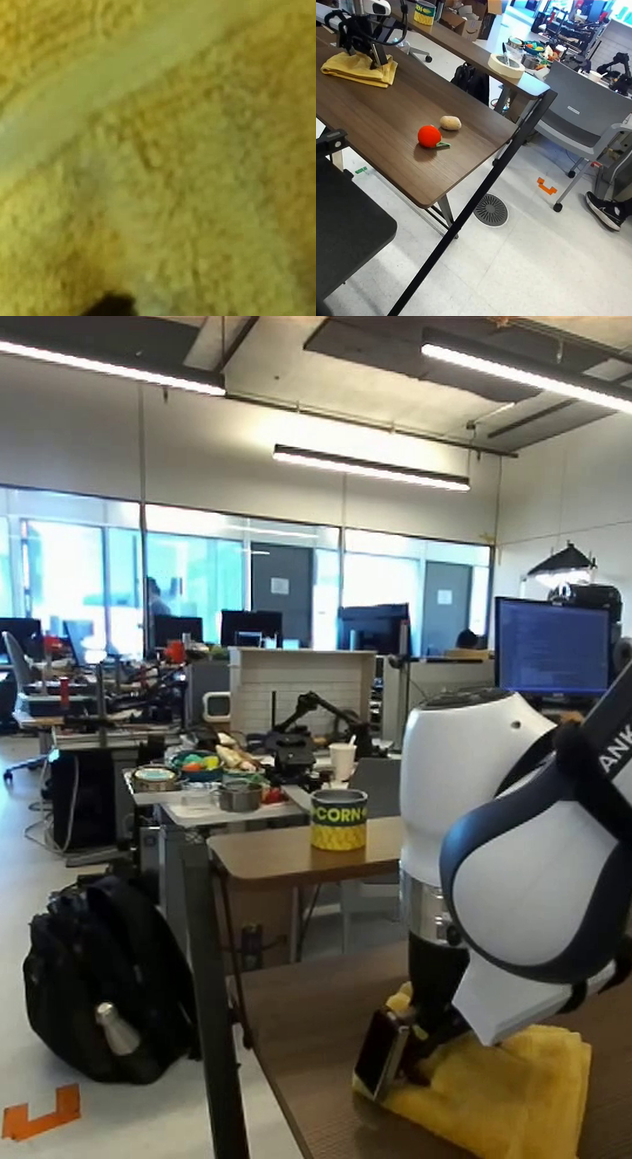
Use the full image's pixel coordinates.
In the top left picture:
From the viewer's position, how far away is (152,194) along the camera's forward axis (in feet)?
0.42

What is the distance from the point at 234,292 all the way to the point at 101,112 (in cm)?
4.1

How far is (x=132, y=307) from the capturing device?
5.27 inches

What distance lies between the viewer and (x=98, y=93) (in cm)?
12.4

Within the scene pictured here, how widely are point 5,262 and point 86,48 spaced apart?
1.80 inches

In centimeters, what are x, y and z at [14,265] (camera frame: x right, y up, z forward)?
(-2.8, -2.1, 13.8)

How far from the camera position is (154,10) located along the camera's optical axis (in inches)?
4.61

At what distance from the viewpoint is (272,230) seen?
12.6cm

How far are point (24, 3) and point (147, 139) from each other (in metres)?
0.03

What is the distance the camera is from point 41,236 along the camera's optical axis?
135 mm

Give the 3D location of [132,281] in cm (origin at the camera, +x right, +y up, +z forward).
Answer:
(-0.5, -2.4, 13.4)

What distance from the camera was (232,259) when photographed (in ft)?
0.42

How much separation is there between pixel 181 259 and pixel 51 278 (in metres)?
0.03

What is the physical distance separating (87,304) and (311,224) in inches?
1.83

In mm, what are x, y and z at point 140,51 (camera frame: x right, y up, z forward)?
(-3, 18, 120)

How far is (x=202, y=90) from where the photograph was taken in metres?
0.12

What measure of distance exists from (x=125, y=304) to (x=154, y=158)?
2.9 cm

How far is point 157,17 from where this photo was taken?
11.8 centimetres
